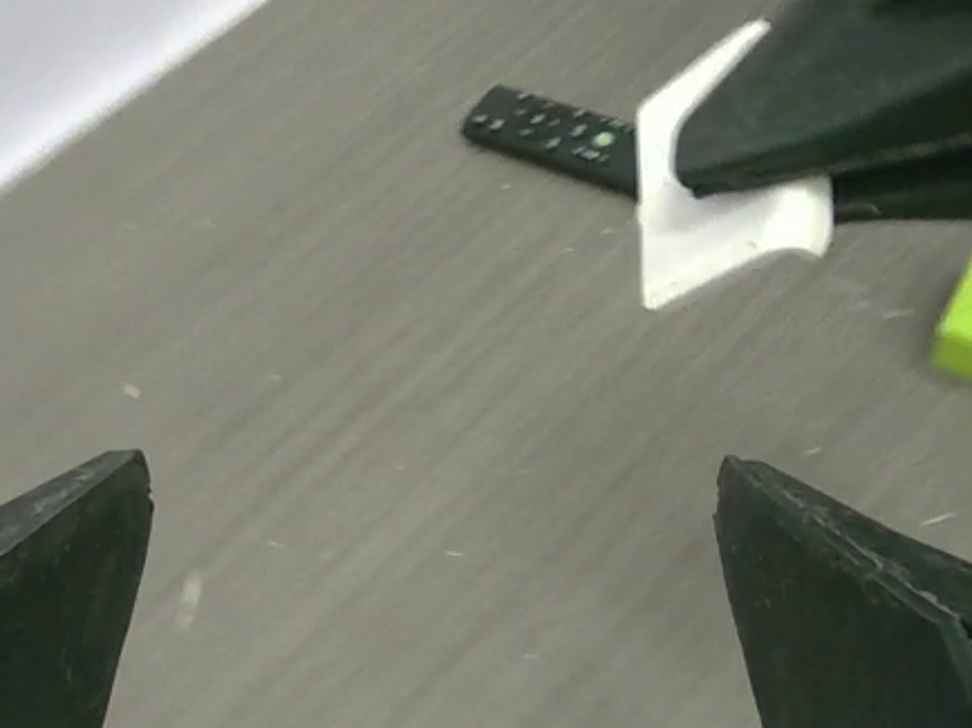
Give the straight-line distance between the black remote located at column 556, row 135 and the tool tip. Round it.
Answer: It's 0.38 meters.
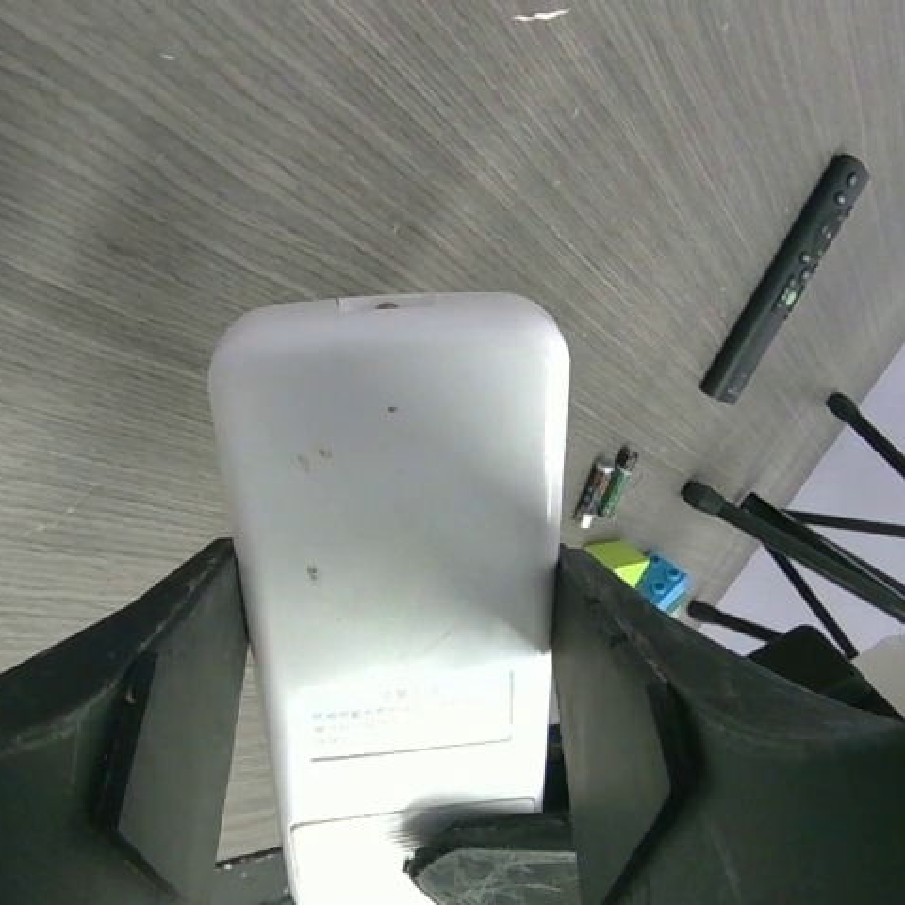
Give the straight-line distance between the remote located at column 822, row 215 and the tool tip. Round it.
Answer: It's 0.42 meters.
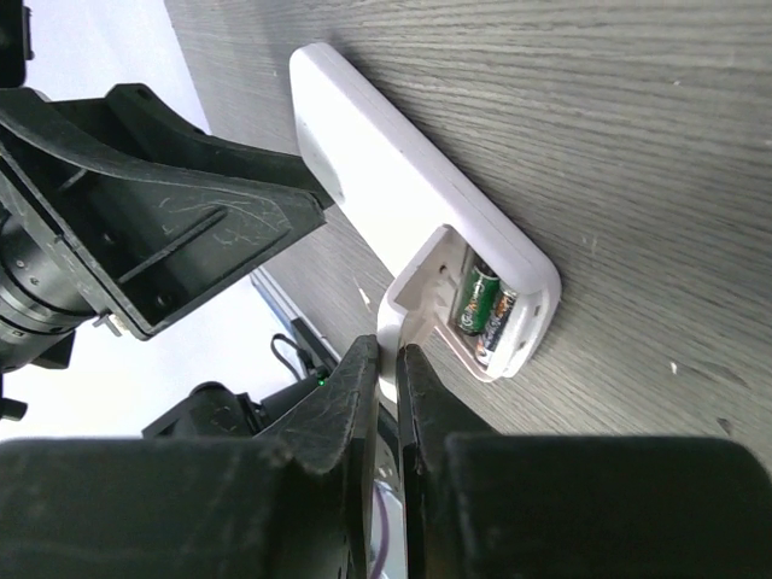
Give the straight-line distance between the green-black battery located at column 480, row 288 and the tool tip. Round it.
Answer: It's 0.03 meters.
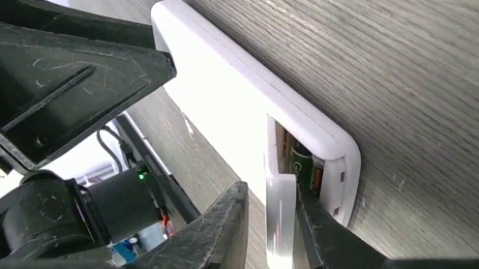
Give the straight-line distance between the green-black battery located at column 300, row 153 and the tool tip. Round it.
Answer: It's 0.02 meters.
